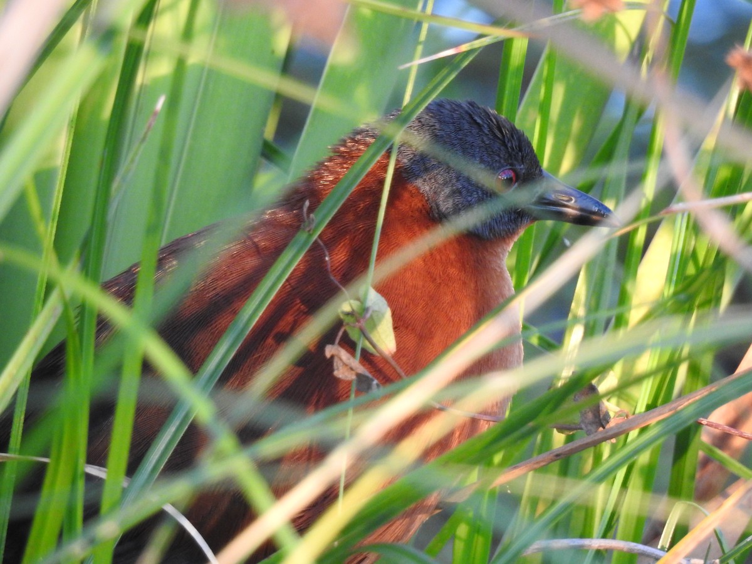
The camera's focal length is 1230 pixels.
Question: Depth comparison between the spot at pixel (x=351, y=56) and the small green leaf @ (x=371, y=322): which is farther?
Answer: spot at pixel (x=351, y=56)

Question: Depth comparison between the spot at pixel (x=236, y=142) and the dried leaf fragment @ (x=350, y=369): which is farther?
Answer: spot at pixel (x=236, y=142)

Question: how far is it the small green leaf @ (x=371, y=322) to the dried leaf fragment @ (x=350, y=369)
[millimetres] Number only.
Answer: 12

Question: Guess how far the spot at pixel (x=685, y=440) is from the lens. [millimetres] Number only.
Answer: 299

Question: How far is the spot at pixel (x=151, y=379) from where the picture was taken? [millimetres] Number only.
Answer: 291

